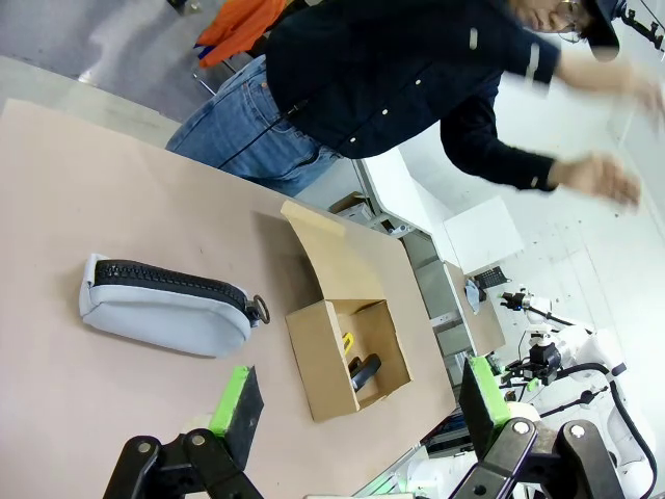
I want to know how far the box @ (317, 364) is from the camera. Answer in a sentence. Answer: Relative to the camera, the box @ (317, 364) sits at a depth of 58.1 cm.
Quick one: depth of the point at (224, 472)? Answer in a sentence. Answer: The distance from the camera to the point at (224, 472) is 8.3 cm.
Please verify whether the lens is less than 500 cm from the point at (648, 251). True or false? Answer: true
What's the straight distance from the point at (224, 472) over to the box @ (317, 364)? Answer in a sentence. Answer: In the real scene, the point at (224, 472) and the box @ (317, 364) are separated by 51.2 cm, point to point.
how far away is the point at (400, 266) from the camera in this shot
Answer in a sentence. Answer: The point at (400, 266) lies at roughly 116.7 cm from the camera.
